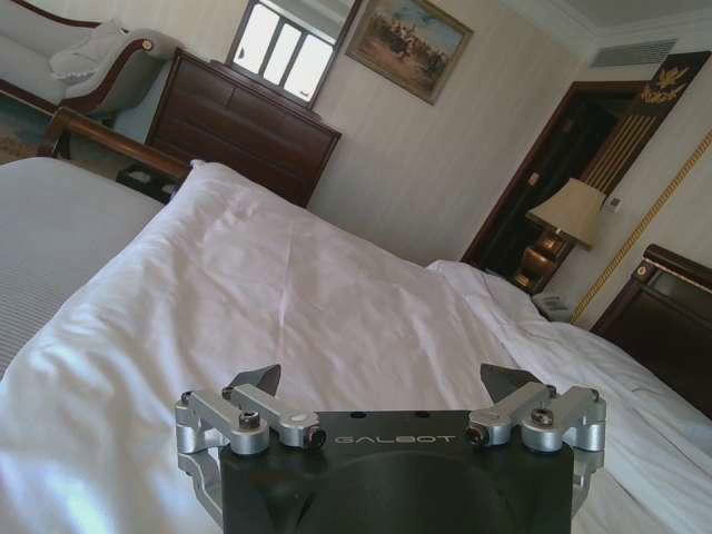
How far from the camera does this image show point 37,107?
247.3 centimetres

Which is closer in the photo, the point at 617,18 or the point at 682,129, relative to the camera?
the point at 682,129

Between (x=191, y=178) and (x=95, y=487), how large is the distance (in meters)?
1.24

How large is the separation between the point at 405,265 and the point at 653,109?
6.661 ft

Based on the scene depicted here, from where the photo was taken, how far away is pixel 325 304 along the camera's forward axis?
1.02m

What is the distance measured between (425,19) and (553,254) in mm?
1966

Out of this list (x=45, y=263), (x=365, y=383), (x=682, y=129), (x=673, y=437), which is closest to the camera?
(x=365, y=383)

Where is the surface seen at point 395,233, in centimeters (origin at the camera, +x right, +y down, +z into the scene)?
(32.0, -35.2, 383.1)

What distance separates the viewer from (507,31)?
3.32m

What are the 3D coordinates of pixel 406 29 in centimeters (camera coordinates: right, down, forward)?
(35.3, -180.4, 322.0)

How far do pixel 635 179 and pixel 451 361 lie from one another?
2.18 metres

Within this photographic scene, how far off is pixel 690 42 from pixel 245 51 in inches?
111.71

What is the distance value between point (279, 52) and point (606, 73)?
7.837 ft

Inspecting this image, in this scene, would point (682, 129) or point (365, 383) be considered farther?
point (682, 129)

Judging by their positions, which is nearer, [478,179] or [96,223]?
[96,223]

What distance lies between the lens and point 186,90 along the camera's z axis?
9.111 ft

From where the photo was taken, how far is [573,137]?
3.54 m

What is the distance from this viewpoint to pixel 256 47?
3.11 metres

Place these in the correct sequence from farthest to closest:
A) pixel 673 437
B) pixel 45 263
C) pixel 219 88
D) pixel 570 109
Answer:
pixel 570 109, pixel 219 88, pixel 673 437, pixel 45 263

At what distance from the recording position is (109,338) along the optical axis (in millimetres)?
579

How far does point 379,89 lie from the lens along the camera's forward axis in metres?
3.36

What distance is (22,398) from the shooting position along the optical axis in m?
0.45

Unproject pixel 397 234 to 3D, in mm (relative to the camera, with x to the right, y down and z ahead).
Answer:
(341, -343, 3840)
